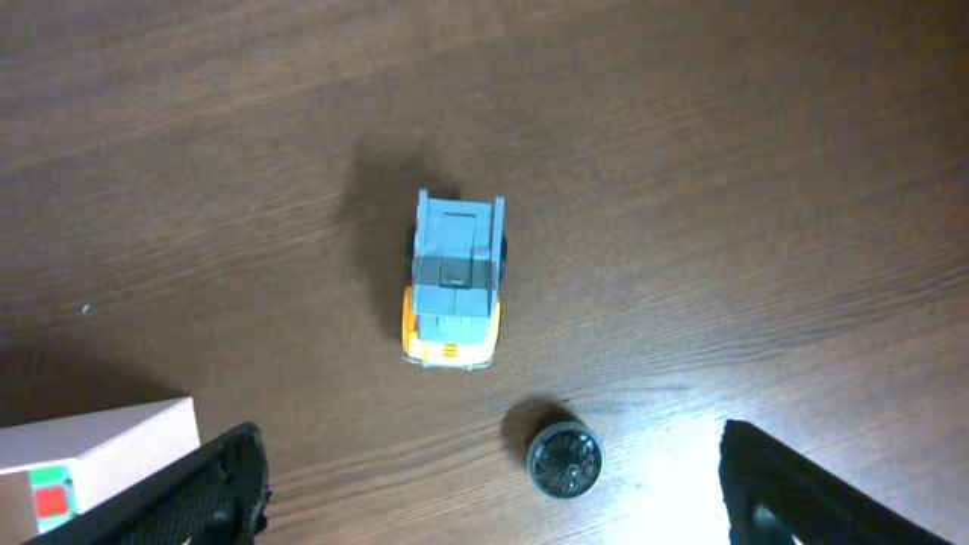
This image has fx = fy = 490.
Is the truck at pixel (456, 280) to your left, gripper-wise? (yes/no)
Yes.

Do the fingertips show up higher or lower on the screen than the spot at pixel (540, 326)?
The fingertips are lower in the frame.

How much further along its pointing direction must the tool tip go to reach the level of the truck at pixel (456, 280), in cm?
Around 16 centimetres.

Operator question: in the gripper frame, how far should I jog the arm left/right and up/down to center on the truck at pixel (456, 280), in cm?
Left by 1 centimetre, down by 4 centimetres.

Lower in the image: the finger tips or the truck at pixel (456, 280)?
In the image, the finger tips appear lower than the truck at pixel (456, 280).

